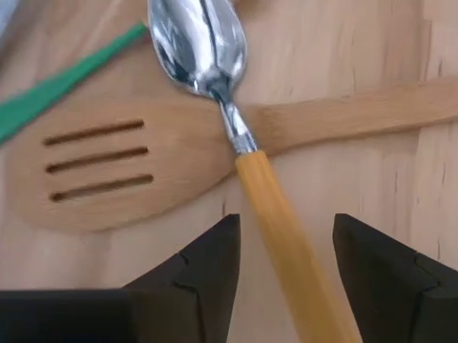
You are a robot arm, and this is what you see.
<question>Is the slotted wooden spatula at (114,158) located within 50 mm of the gripper's pointing line?</question>
<answer>no</answer>
<question>Which 3D move takes the slotted wooden spatula at (114,158) to the spoon at (198,37), stated as camera left/right, up/down and forward/back distances? Give it in millimetres. A rough figure will do. Positive means right and up and forward.</question>
<answer>(+39, +52, -4)</answer>
<question>Which vertical direction in the image leads the gripper away from the orange handle at (321,324)?</question>
<answer>up</answer>
<question>Which side of the image would the orange handle at (321,324) move toward on its way to the slotted wooden spatula at (114,158), the left or the right?</question>
<answer>left</answer>
